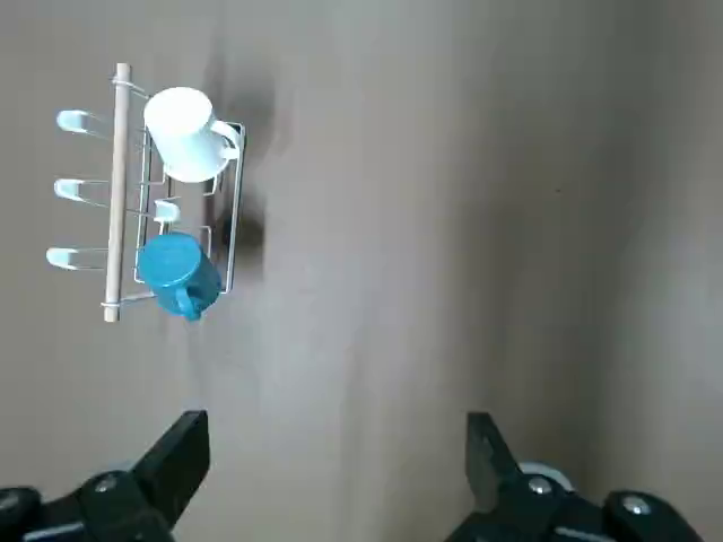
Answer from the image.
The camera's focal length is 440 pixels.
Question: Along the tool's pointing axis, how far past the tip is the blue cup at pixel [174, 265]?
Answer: 29.3 cm.

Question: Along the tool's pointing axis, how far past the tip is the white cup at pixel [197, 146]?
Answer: 30.0 cm.

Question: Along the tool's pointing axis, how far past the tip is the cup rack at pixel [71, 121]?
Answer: 28.9 cm.

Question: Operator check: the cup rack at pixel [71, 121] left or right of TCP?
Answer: Left.

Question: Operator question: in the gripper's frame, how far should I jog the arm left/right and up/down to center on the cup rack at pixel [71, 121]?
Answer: Left: 28.3 cm, then up: 16.8 cm.

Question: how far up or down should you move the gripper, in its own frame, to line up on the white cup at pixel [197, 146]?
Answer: Up: 14.5 cm.

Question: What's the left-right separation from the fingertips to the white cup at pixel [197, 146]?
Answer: Left: 16.4 cm.

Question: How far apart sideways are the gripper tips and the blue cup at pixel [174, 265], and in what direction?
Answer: Left: 19.0 cm.

